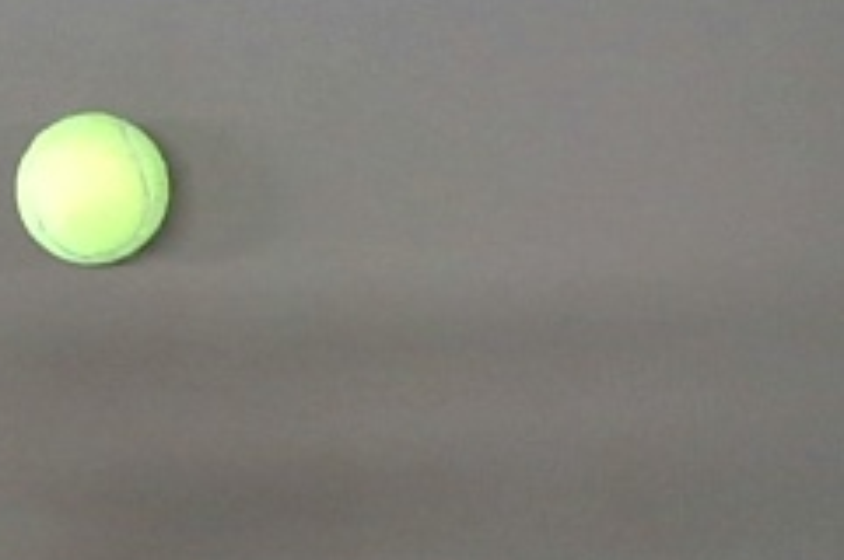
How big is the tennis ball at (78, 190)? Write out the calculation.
Physical size ≈ 6.8 cm
Endpoints: (15, 190), (173, 190)
Size in the image = 173 − 15 = 158 px
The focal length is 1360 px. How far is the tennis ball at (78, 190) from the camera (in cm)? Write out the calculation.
Distance from the camera = focal length × physical size ÷ size in the image = 1360 × 6.8 ÷ 158 = 58.5 cm
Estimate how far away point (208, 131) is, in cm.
62.6
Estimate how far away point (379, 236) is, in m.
0.63
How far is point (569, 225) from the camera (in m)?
0.63
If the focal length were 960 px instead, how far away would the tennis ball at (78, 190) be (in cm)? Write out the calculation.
Distance from the camera = focal length × physical size ÷ size in the image = 960 × 6.8 ÷ 158 = 41.3 cm
